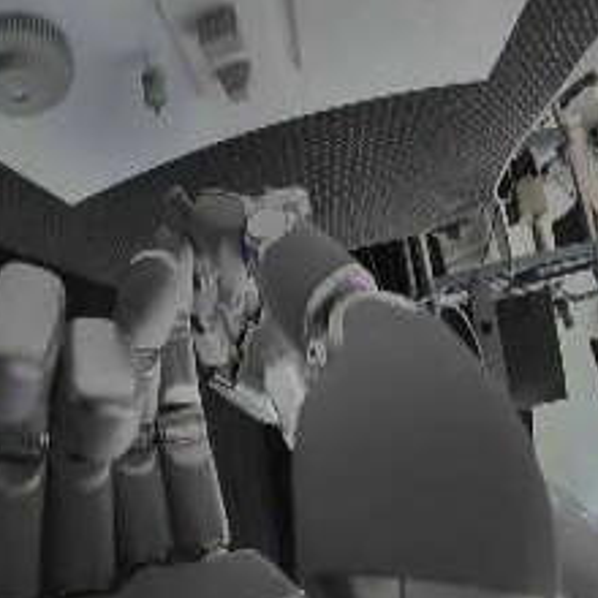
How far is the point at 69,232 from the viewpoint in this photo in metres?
0.355

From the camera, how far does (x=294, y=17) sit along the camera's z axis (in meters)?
0.191

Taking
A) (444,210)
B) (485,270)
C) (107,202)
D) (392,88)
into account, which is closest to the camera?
(392,88)

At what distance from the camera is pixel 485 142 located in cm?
38.4

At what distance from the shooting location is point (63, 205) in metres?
0.302

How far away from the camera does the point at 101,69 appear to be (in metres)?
0.185

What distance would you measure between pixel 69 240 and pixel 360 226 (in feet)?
1.371

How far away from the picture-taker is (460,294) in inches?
45.20

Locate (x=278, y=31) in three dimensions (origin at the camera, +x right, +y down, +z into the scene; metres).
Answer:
(-0.008, -0.129, 0.200)

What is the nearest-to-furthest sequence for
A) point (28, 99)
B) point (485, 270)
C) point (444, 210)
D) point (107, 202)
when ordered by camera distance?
point (28, 99), point (107, 202), point (444, 210), point (485, 270)

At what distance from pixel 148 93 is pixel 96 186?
15.0 centimetres

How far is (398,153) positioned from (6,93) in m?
0.353

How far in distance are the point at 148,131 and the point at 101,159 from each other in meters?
0.047

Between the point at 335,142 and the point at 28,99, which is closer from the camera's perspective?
the point at 28,99

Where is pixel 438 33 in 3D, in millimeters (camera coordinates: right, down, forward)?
(99, -144, 222)

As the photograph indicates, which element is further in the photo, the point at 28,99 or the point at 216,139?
the point at 216,139

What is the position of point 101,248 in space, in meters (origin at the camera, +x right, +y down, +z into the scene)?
(-0.248, -0.056, 0.419)

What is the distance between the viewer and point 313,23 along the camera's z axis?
0.654 feet

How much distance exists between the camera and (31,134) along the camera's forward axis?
203 millimetres

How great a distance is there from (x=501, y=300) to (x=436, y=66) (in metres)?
1.029

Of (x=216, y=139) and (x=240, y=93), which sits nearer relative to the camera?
(x=240, y=93)

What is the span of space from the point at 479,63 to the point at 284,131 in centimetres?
16.8

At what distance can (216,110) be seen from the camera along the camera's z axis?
258mm
